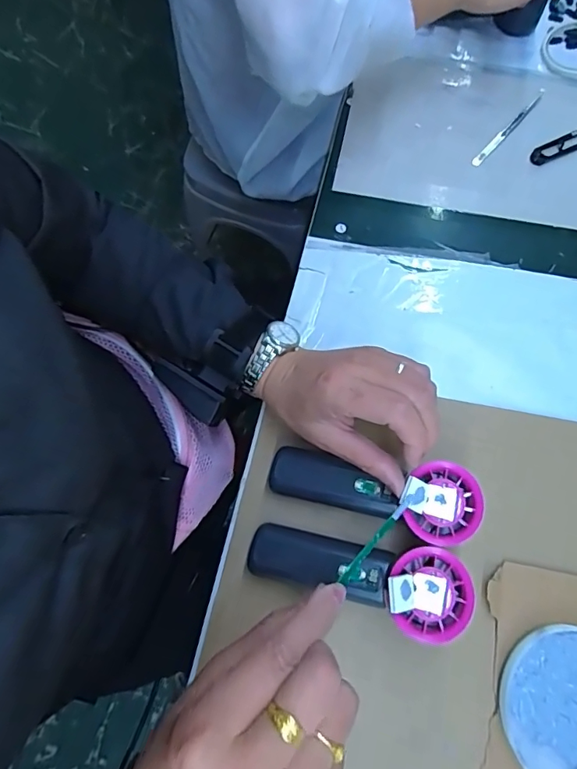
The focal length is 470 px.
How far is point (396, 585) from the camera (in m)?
0.304
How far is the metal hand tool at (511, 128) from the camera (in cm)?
53.0
